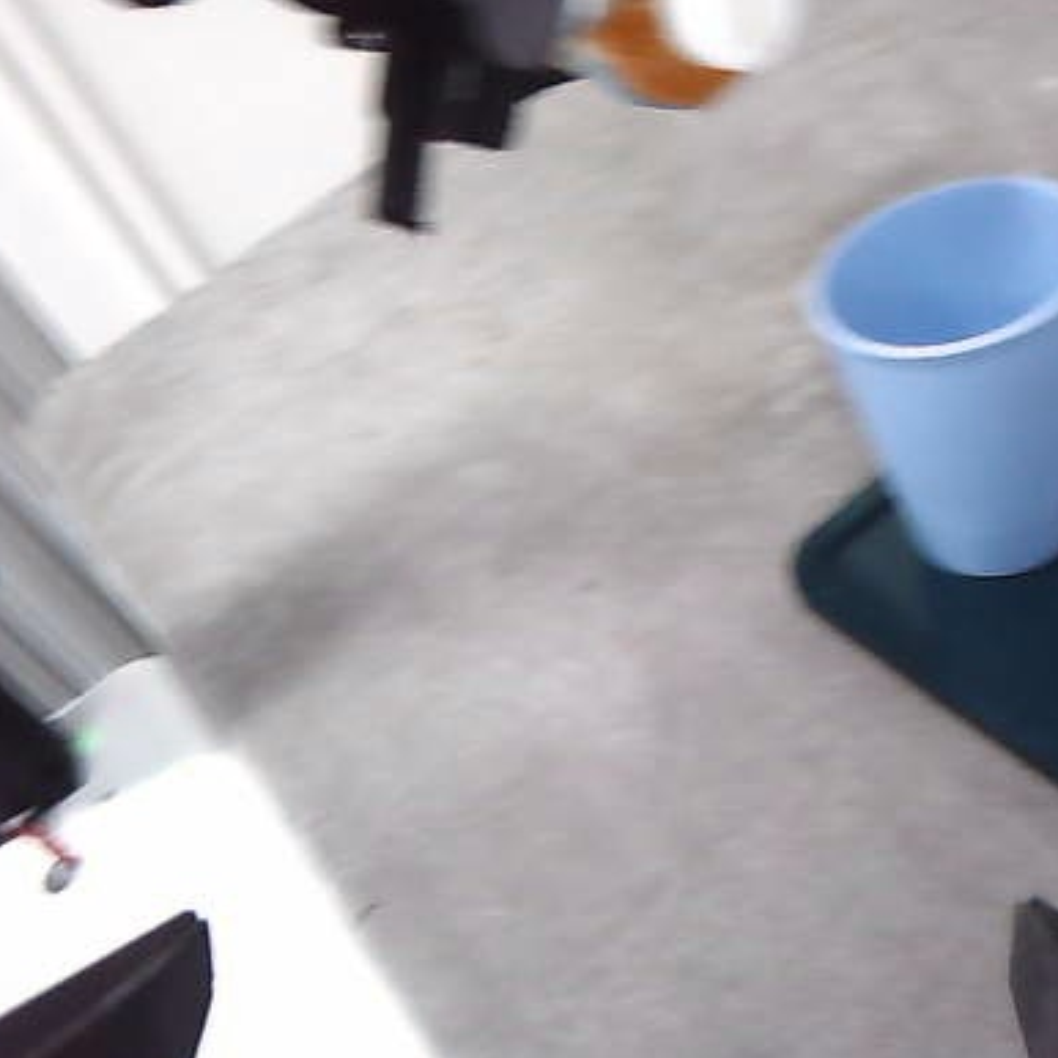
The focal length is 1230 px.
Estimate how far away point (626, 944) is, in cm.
38.8
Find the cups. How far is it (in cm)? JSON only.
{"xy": [974, 365], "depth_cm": 34.3}
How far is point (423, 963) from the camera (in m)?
0.41
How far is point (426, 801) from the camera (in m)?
0.46
